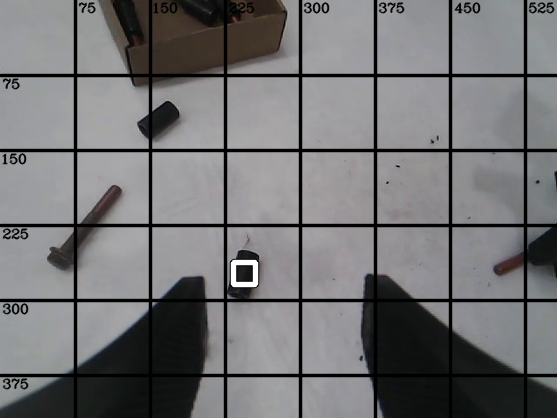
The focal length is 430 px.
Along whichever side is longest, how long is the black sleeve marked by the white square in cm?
about 3.6 centimeters
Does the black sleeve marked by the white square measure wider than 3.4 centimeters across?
no
